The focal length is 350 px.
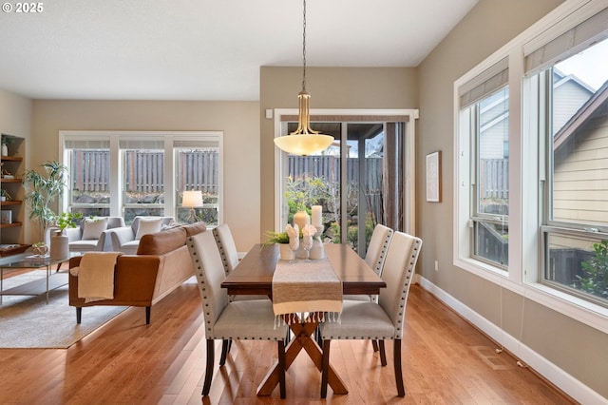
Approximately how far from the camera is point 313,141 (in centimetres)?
257

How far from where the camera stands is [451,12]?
3.34 metres

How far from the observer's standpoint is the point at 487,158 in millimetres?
3227

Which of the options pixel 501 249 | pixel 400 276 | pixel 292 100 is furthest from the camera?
pixel 292 100

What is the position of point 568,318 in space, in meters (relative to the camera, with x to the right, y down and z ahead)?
(1.59, 0.70, 2.08)

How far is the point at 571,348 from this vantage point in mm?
2053

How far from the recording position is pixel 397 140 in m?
4.84

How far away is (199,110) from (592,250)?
6.18 metres

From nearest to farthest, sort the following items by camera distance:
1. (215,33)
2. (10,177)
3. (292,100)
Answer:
(215,33), (292,100), (10,177)

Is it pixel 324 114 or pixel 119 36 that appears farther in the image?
pixel 324 114

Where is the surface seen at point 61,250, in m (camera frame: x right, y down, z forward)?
(-2.85, 0.56, 4.07)

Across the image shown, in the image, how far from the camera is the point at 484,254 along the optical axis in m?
3.28

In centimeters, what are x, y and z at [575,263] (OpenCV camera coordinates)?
(172, 39, 219)

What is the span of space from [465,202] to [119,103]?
20.4 ft

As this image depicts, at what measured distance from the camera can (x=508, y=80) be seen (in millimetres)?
2701

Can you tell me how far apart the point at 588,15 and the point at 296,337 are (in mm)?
2497

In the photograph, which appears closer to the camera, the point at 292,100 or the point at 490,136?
the point at 490,136

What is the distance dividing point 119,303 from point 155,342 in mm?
652

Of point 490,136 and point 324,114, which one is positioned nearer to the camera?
point 490,136

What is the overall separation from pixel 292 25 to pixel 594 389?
148 inches

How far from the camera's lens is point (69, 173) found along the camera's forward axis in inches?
262

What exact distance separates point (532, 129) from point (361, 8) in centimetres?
188

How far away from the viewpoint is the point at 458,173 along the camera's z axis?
11.6ft
